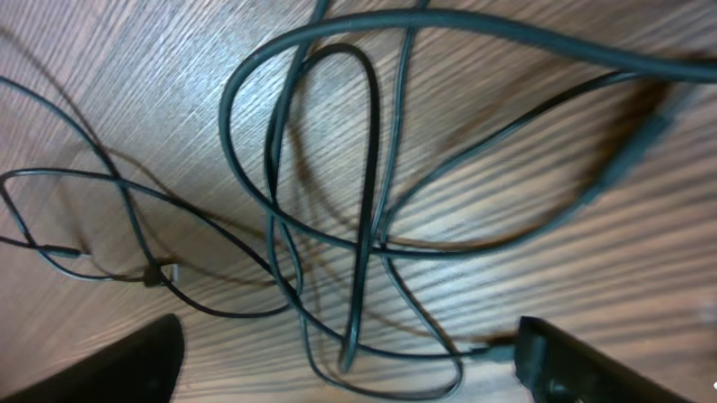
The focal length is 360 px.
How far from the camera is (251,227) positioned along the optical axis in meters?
0.204

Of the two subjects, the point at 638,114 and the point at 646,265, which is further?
the point at 646,265

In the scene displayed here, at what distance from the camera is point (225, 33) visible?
150 millimetres

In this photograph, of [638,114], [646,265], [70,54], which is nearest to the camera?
[638,114]

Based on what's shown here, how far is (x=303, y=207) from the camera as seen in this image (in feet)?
0.606

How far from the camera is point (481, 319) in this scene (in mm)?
186

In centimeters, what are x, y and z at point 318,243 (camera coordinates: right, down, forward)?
(-1.9, 2.3, 19.4)

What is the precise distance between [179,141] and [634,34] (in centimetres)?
19.4

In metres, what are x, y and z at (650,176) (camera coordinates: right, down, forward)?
(0.105, -0.009, 0.128)

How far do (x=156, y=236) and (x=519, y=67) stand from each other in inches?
8.93

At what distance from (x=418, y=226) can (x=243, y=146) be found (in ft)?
0.303

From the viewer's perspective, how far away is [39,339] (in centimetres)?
39.7

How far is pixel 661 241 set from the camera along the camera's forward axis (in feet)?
0.454

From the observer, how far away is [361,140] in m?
0.156

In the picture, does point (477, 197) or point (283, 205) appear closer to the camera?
point (477, 197)

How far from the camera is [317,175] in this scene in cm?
17.2

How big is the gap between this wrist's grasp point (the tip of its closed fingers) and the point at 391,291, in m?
0.103

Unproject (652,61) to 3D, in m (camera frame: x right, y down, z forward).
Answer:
(0.091, -0.043, 0.110)

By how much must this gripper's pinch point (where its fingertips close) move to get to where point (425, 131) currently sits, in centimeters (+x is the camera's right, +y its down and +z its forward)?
(2.8, -6.2, 5.1)

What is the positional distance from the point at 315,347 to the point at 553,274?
0.156m

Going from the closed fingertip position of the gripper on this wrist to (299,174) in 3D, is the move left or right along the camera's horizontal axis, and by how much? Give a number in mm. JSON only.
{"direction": "left", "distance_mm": 26}

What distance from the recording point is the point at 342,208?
0.178 meters

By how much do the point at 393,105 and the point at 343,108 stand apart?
0.070 feet

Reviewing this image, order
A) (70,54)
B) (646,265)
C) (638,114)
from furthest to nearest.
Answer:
(70,54)
(646,265)
(638,114)

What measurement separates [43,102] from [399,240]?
21.1 centimetres

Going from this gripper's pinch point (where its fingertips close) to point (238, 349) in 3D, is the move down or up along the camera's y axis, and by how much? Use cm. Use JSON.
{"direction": "down", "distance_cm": 7.9}

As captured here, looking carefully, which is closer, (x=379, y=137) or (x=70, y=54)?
(x=379, y=137)
